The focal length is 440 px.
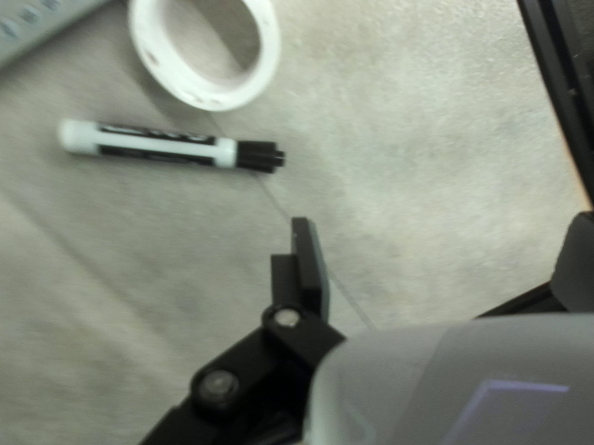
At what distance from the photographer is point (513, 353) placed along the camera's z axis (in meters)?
0.077

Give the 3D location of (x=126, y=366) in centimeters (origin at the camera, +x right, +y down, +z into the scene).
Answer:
(-11.9, 10.0, 30.4)

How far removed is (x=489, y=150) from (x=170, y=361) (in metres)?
0.243

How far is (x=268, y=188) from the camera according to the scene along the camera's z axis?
253mm

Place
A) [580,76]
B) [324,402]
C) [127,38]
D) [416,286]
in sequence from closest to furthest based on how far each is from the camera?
[324,402], [127,38], [580,76], [416,286]

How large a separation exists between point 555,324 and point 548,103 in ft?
0.658

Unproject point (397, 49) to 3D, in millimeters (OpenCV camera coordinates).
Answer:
(50, -87, 225)

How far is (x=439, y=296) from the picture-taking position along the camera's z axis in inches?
11.79

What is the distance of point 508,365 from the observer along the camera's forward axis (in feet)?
0.246

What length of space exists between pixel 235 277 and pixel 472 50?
182mm

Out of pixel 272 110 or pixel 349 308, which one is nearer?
pixel 272 110

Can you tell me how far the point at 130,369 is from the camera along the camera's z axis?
0.305 m

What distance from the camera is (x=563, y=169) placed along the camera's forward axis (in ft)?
0.862

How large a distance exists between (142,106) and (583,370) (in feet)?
0.709

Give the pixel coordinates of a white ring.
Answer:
(152, 45)

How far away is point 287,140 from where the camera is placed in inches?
9.52

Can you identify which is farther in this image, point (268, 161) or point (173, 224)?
point (173, 224)

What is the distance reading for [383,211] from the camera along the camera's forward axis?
26.7cm
